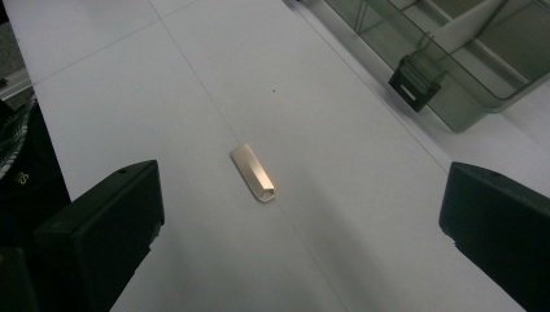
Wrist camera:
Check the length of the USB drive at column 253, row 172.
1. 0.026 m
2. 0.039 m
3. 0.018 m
2
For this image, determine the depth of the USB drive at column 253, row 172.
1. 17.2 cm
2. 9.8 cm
1
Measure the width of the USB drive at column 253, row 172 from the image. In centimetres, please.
1.3 cm
